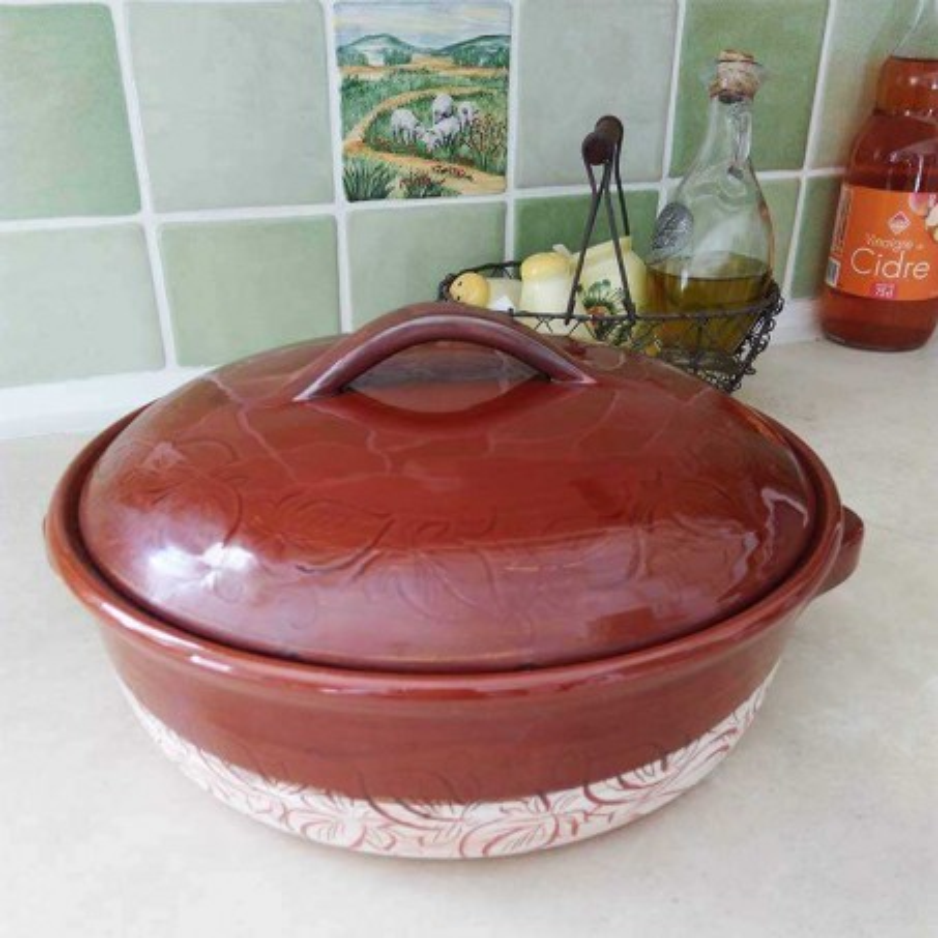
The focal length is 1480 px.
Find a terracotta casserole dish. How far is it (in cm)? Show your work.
Location: (450, 578)
Endpoints: (65, 578), (854, 566)
Apparent span = √((854 − 65)² + (578 − 566)²) = 789 px
True span ≈ 31.2 cm
Distance from the camera = focal length × true span ÷ apparent span = 1480 × 31.2 ÷ 789 = 58.5 cm
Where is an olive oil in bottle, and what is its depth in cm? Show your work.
Location: (715, 230)
Endpoints: (698, 359), (740, 52)
Apparent span = √((740 − 698)² + (359 − 52)²) = 310 px
True span ≈ 21.1 cm
Distance from the camera = focal length × true span ÷ apparent span = 1480 × 21.1 ÷ 310 = 100.7 cm
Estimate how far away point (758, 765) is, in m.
0.67
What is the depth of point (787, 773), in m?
0.67
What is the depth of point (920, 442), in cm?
100.1
